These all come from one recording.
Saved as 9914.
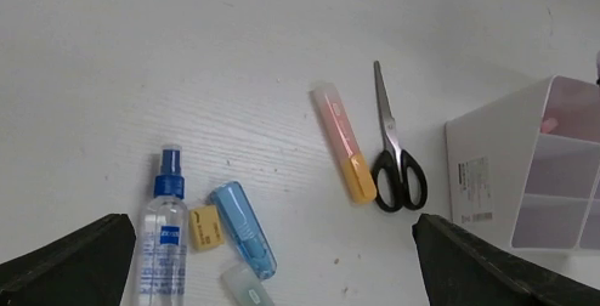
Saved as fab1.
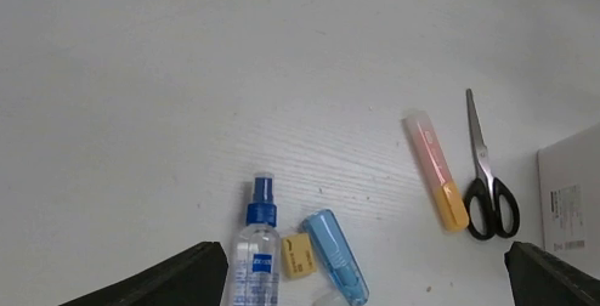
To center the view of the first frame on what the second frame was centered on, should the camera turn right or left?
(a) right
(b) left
b
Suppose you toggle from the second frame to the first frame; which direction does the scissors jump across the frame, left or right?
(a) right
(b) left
b
